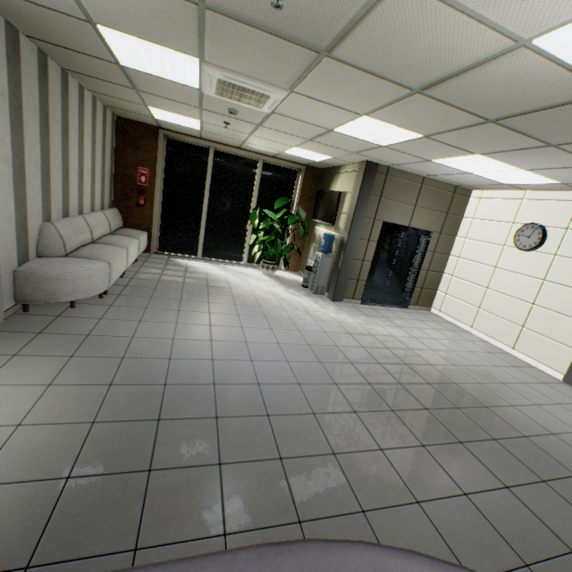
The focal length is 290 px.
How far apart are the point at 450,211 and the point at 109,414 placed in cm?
798

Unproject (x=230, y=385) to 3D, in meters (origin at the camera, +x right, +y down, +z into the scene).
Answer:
(-0.62, 1.11, 3.18)

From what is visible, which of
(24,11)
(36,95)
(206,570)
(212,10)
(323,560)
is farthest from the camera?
(36,95)

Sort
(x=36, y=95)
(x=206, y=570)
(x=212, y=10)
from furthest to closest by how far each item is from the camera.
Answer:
1. (x=36, y=95)
2. (x=212, y=10)
3. (x=206, y=570)

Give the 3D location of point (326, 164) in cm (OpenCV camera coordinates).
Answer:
(111, -331, 783)

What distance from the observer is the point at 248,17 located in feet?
7.06

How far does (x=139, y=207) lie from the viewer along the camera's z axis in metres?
7.71

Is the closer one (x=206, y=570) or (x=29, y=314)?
(x=206, y=570)

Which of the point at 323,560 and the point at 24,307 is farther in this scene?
the point at 24,307

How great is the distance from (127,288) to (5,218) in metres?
2.13

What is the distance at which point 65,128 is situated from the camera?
15.0 ft

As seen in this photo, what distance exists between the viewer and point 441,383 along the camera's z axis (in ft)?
13.6

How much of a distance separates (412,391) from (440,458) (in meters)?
1.09

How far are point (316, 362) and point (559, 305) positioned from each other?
15.9ft

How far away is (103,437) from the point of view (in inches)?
88.8

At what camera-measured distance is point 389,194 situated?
21.7 feet

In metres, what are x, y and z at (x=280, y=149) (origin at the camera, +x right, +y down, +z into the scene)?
(-0.14, -3.35, 7.02)

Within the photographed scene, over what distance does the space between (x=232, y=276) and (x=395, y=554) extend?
23.0 ft

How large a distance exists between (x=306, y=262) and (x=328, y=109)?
5.54m

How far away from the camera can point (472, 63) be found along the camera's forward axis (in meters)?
2.15

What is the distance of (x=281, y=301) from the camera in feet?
20.7

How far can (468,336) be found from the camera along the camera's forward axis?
21.4 feet

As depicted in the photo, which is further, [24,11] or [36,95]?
[36,95]
